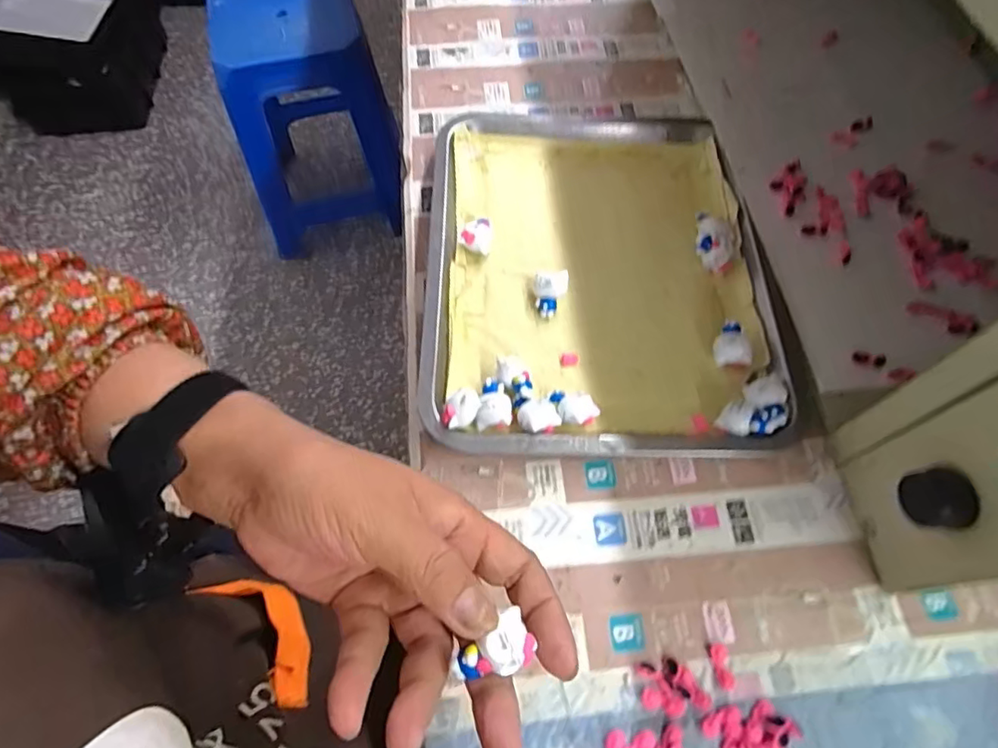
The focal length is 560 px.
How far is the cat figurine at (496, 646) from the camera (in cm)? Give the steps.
Opposite edges: (450, 673), (520, 610)
True size ≈ 3.9 cm
Apparent size = √((520 − 450)² + (673 − 610)²) = 94 px
Distance = focal length × true size ÷ apparent size = 560 × 3.9 ÷ 94 = 23.2 cm
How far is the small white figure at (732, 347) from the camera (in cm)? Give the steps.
Opposite edges: (732, 320), (732, 367)
True size ≈ 3.4 cm
Apparent size = 367 − 320 = 47 px
Distance = focal length × true size ÷ apparent size = 560 × 3.4 ÷ 47 = 40.5 cm
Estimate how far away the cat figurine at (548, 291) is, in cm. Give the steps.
Opposite edges: (550, 271), (550, 318)
True size ≈ 3.5 cm
Apparent size = 318 − 271 = 47 px
Distance = focal length × true size ÷ apparent size = 560 × 3.5 ÷ 47 = 41.7 cm
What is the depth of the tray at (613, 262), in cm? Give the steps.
Opposite edges: (417, 377), (806, 377)
True size ≈ 29.7 cm
Apparent size = 806 − 417 = 389 px
Distance = focal length × true size ÷ apparent size = 560 × 29.7 ÷ 389 = 42.8 cm
